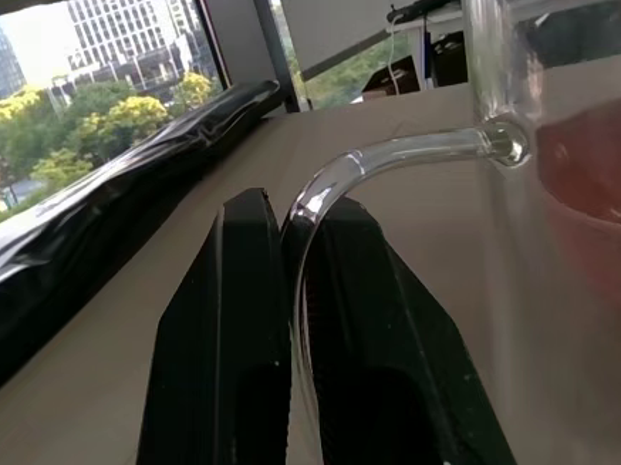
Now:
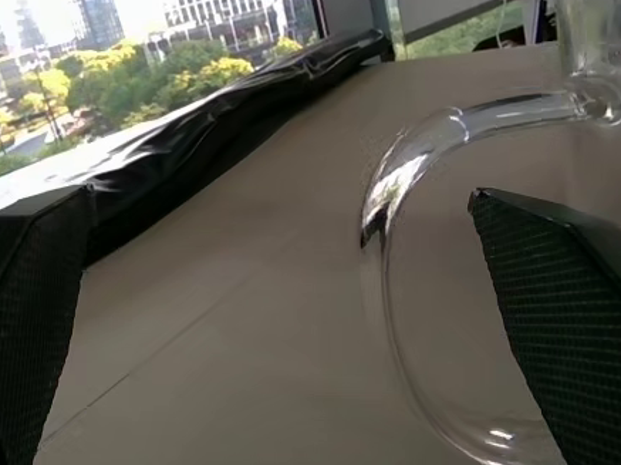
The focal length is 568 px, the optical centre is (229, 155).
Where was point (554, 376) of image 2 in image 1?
on the gripper
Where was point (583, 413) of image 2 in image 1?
on the gripper
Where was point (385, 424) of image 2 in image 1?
out of view
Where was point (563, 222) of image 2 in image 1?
on the gripper
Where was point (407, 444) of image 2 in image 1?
out of view
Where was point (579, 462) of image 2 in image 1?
on the gripper
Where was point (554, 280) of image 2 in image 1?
on the gripper
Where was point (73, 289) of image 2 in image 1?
on the gripper
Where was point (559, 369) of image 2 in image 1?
on the gripper
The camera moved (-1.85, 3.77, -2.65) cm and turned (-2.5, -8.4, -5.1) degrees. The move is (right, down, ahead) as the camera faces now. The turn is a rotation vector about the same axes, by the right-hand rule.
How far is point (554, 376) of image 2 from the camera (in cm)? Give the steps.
Same point in image 1: it moves with the camera, so can't triangulate
Depth by eye ≈ 7.5 cm
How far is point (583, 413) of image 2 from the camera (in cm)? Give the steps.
Same point in image 1: it moves with the camera, so can't triangulate
Depth by eye ≈ 7.0 cm
